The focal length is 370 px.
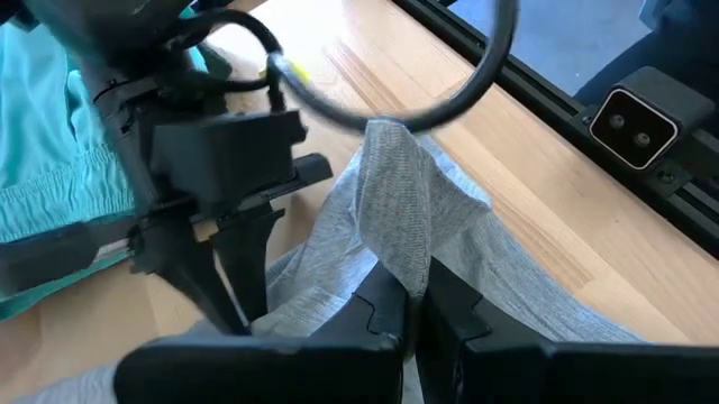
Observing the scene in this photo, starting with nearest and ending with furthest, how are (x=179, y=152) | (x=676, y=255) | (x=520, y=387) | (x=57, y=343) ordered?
(x=520, y=387), (x=179, y=152), (x=676, y=255), (x=57, y=343)

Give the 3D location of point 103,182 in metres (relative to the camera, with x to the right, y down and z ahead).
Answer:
(-0.181, -0.016, 0.251)

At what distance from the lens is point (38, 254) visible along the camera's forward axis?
0.14m

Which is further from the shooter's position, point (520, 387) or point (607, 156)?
point (607, 156)

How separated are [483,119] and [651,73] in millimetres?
106

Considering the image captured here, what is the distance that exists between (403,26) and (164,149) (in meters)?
0.28

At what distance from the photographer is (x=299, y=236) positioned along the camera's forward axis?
0.896 feet

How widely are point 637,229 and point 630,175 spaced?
3.7 centimetres

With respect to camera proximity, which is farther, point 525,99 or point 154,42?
point 525,99

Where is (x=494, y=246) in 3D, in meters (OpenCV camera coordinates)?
(0.085, 0.026, 0.234)

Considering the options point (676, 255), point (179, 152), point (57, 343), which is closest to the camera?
point (179, 152)

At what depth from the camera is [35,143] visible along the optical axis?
25.9 cm

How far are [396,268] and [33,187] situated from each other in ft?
0.98

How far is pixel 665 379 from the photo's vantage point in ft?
0.11

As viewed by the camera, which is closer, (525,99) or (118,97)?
(118,97)

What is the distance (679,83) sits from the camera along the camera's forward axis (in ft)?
0.66

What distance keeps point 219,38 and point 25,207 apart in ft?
0.84

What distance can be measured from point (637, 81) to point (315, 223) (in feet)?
0.72

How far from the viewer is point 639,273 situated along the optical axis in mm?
213

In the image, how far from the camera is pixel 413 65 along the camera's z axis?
328mm

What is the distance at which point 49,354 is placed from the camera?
277mm

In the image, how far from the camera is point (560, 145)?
10.29 inches

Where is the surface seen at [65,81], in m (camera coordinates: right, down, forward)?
(-0.211, -0.089, 0.256)
